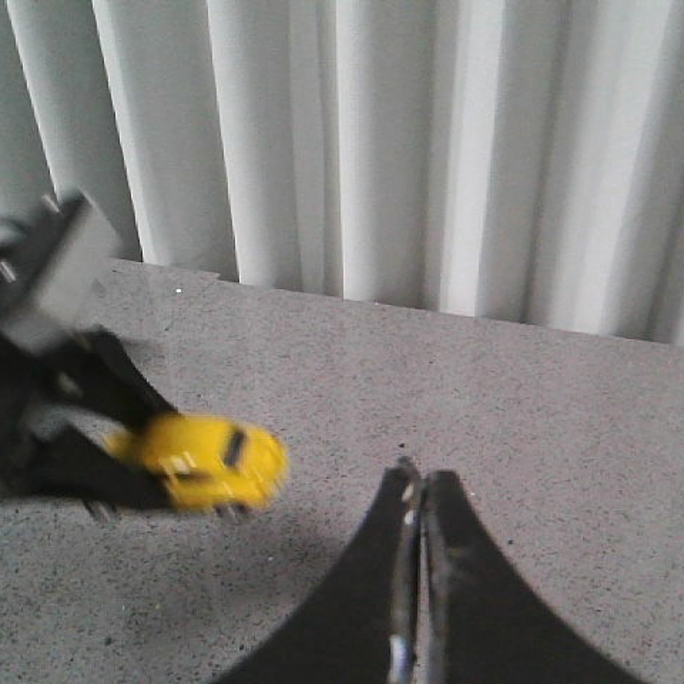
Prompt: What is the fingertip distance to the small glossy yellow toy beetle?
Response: The fingertips are 10.0 in from the small glossy yellow toy beetle.

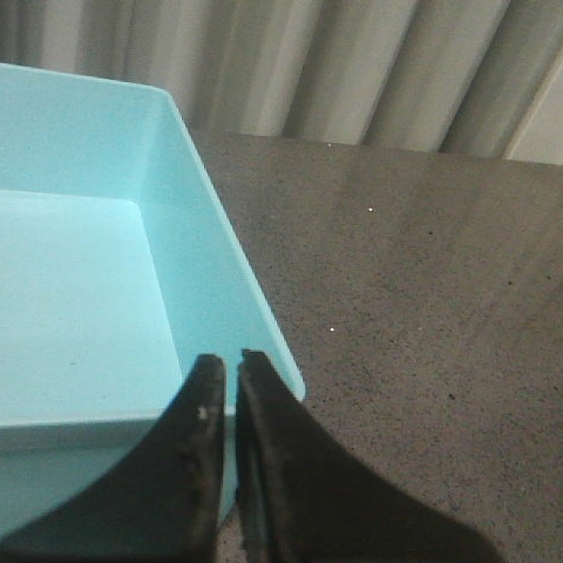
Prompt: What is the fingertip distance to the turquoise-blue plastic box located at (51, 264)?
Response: The fingertips are 12.5 in from the turquoise-blue plastic box.

